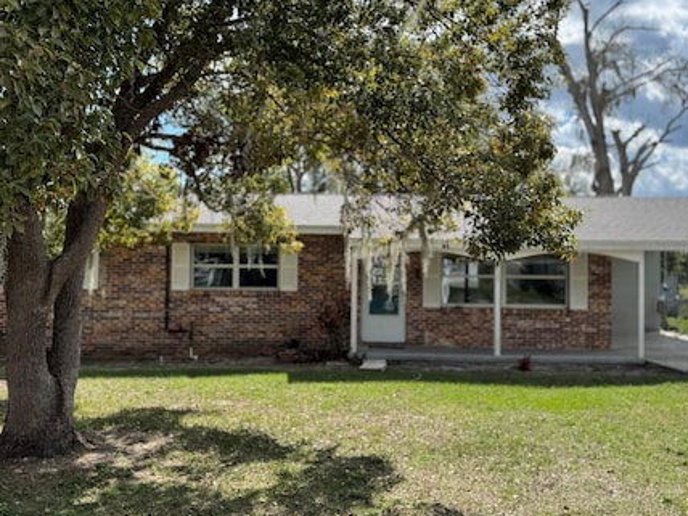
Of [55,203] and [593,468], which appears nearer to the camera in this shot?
[55,203]

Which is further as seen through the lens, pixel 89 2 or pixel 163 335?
pixel 163 335

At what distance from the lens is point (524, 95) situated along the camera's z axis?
24.0 feet

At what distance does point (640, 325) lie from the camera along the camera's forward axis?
14086 mm

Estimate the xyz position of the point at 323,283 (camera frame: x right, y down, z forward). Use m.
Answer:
(-0.40, 0.51, 15.76)

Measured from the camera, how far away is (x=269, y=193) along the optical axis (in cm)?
1177

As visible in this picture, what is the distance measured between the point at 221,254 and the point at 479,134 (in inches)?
371

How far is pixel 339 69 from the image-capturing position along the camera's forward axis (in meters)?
7.10

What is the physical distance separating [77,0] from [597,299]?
13148mm

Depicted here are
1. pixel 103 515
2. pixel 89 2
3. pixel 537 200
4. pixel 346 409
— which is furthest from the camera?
pixel 346 409

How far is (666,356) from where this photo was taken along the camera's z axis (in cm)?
1537

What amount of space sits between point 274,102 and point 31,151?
5215mm

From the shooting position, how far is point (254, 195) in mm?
11588

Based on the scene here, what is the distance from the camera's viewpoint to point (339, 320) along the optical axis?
15.3m

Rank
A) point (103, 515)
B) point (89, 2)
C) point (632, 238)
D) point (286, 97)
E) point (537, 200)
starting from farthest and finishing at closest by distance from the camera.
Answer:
point (632, 238), point (286, 97), point (537, 200), point (103, 515), point (89, 2)

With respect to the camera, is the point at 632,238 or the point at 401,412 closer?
the point at 401,412

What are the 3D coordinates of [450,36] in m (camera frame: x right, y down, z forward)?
(1.03, -2.14, 7.56)

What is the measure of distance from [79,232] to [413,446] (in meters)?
3.80

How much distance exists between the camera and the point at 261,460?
7301mm

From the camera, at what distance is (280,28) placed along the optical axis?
21.9 feet

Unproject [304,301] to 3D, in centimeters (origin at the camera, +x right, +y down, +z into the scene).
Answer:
(-78, 87, 1577)

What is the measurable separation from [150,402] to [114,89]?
21.1 ft

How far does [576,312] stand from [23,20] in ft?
43.6
